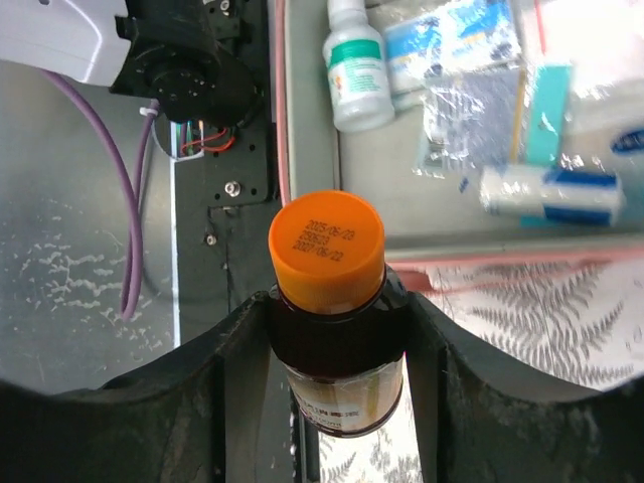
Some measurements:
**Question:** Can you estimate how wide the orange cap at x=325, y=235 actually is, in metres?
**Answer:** Approximately 0.028m.

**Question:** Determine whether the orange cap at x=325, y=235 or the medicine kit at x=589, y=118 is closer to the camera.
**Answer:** Should be the orange cap.

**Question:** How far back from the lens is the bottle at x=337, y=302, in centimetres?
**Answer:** 10.9cm.

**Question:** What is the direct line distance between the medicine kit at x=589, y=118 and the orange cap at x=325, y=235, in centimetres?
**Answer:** I'd say 24.2cm.

